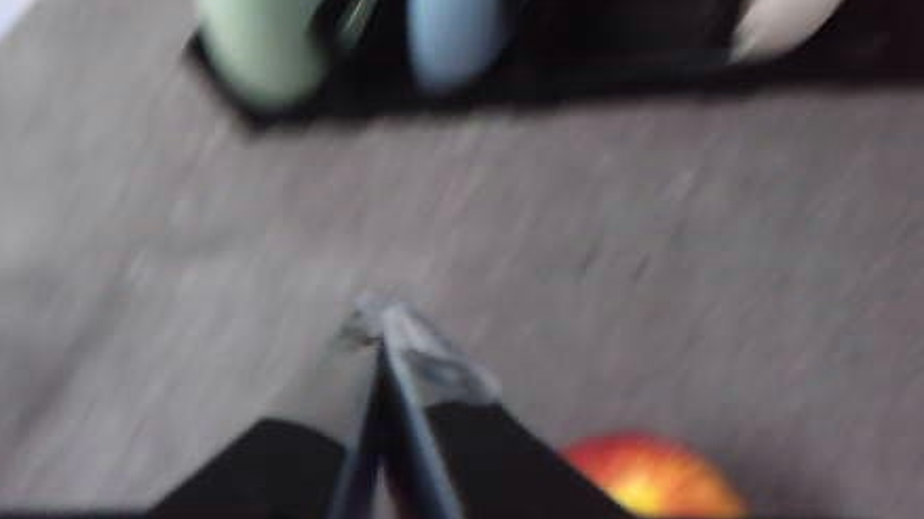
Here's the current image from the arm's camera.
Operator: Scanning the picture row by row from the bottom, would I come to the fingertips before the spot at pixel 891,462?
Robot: no
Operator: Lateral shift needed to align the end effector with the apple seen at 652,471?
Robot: 0.078 meters right
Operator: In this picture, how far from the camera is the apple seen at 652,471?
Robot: 0.276 meters
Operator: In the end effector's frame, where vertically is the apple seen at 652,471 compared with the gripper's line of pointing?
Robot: 0.115 meters down
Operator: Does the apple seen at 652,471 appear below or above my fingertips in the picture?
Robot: below
